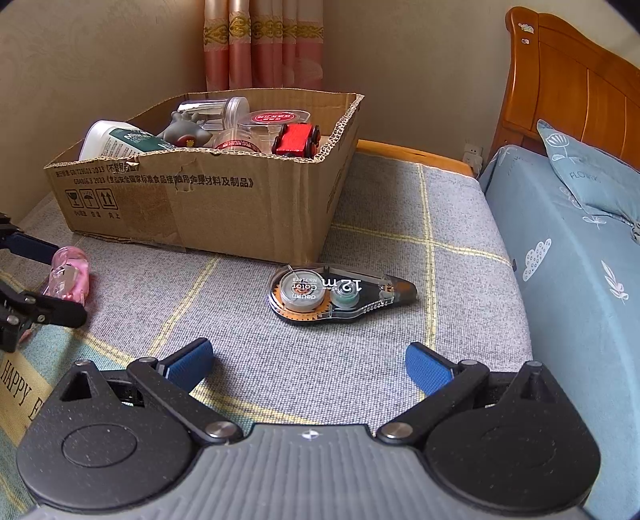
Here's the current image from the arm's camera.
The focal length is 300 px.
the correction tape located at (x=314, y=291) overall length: 3.5 inches.
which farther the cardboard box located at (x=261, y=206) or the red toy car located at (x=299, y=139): The red toy car.
